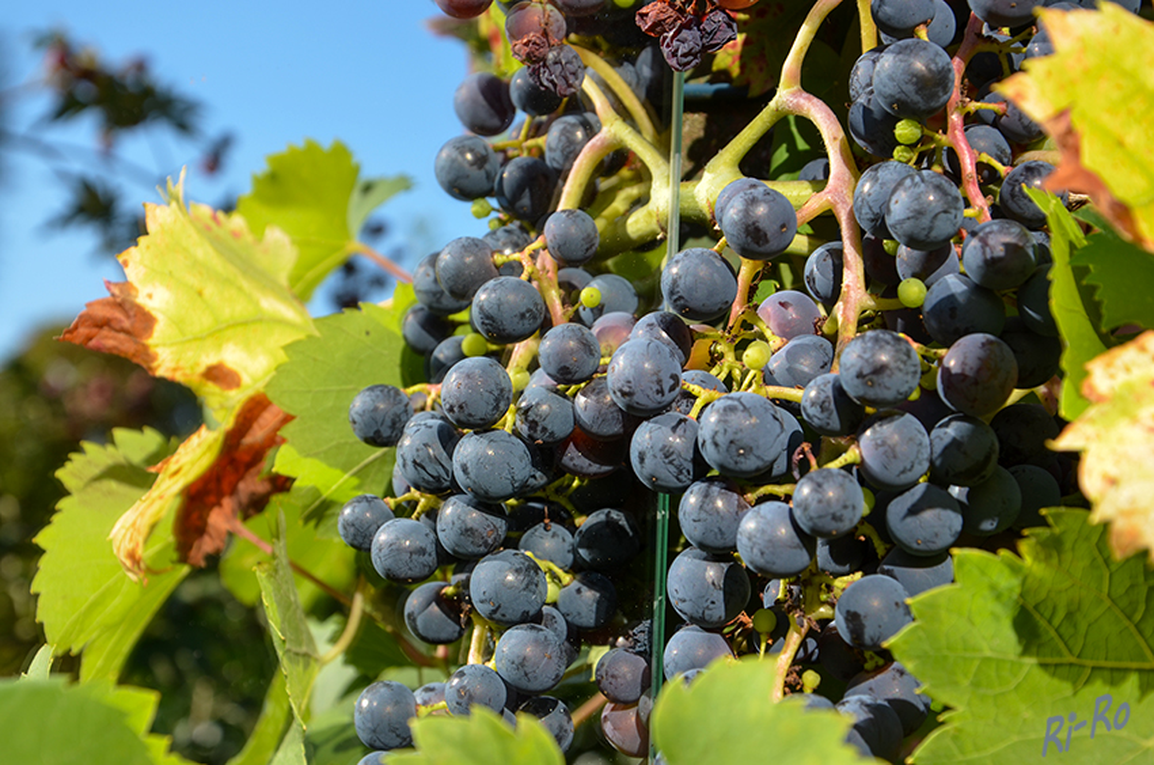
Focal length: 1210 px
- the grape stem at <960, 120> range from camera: 23.0 centimeters.
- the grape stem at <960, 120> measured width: 0.3 centimeters.
